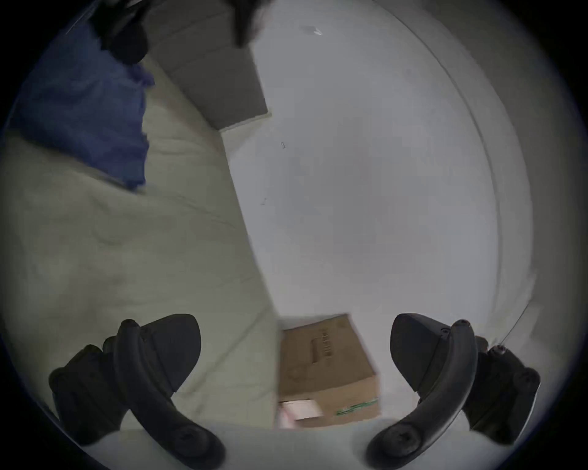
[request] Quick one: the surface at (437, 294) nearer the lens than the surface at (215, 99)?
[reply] No.
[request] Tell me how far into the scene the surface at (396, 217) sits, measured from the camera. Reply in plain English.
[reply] Close to 105.1 centimeters.
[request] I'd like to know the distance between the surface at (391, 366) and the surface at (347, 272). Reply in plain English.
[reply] It comes to 110.2 centimeters.
